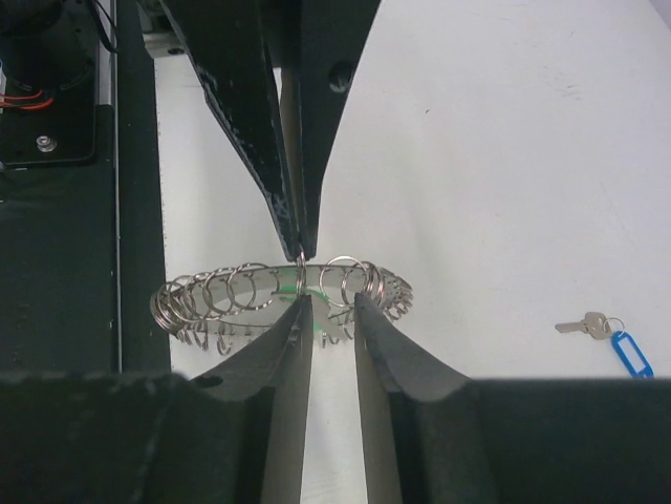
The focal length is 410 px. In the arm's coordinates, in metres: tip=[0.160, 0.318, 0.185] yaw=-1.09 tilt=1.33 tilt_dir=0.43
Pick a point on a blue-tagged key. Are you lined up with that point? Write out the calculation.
Blue-tagged key: pixel (627, 351)
Spot straight below the gripper: (295, 379)
Offset right in the image ≈ 0.292 m
Offset up in the image ≈ 0.029 m
Image right, in the arm's axes = (cos(yaw), sin(yaw)) = (cos(-1.09), sin(-1.09)) = (0.462, -0.887)
Image up, in the arm's axes = (-sin(yaw), cos(yaw)) = (0.887, 0.462)
Move = offset right · image right + offset up · image up = 0.292 · (0.462, -0.887) + 0.029 · (0.887, 0.462) = (0.161, -0.246) m
Target = tip + move = (0.160, 0.318) + (0.161, -0.246) = (0.321, 0.072) m
Length of the move = √(0.161² + (-0.246)²) = 0.294 m
Lined up (within 0.02 m)? 0.294 ≥ 0.02, so no
